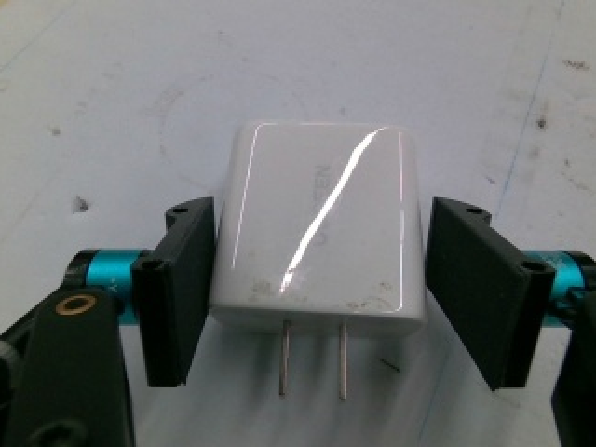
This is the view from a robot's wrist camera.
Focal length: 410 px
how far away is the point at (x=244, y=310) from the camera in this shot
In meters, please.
0.078 m
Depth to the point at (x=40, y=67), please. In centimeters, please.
14.8 cm
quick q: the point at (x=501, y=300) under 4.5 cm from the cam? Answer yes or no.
No
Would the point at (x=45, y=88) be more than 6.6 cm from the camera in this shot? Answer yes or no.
Yes
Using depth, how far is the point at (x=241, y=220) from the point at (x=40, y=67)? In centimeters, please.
12.0 cm
